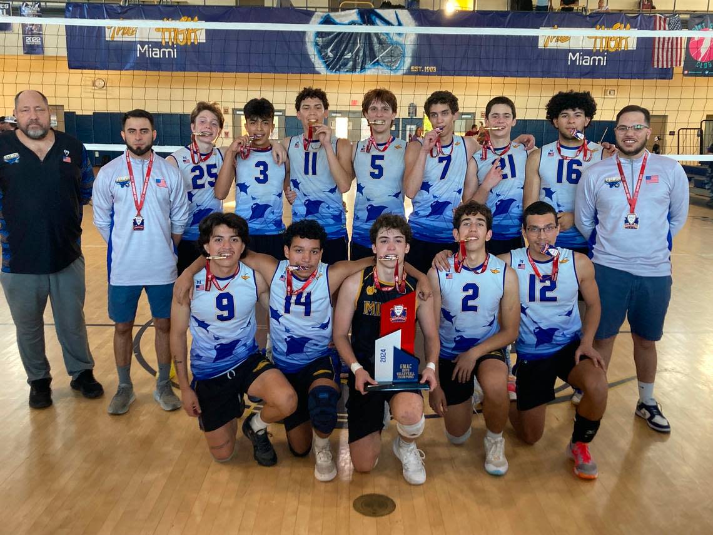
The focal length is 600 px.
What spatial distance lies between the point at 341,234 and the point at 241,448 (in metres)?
1.69

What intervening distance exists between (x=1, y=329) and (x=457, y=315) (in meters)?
4.28

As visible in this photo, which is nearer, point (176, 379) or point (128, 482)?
point (128, 482)

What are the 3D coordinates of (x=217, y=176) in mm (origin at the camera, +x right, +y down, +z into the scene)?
(-980, -638, 4195)

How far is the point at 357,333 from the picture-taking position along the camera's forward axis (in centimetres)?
339

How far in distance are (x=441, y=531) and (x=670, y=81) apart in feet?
63.2

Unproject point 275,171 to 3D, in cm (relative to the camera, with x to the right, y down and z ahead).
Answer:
(-57, -68, 422)

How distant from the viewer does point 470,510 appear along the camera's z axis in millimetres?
2885

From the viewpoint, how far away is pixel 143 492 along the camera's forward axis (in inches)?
118

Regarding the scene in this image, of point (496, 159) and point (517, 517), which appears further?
point (496, 159)

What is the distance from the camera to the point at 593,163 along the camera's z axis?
3967 millimetres

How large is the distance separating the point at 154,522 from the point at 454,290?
195cm

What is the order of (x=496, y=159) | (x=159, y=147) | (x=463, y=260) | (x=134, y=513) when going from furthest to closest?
(x=159, y=147) → (x=496, y=159) → (x=463, y=260) → (x=134, y=513)

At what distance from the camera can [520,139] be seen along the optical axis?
4.21 metres

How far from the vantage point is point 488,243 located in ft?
13.8

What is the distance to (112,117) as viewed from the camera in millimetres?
18312

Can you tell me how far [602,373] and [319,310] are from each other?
1589mm

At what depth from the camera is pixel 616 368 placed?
4.75 meters

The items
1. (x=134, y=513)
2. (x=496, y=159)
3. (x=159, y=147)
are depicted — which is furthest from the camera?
(x=159, y=147)

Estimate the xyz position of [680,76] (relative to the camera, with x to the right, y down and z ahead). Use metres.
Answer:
(10.06, -5.92, 18.48)

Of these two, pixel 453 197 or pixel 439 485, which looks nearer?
pixel 439 485

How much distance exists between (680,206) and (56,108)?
64.1ft

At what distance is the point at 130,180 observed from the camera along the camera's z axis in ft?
12.2
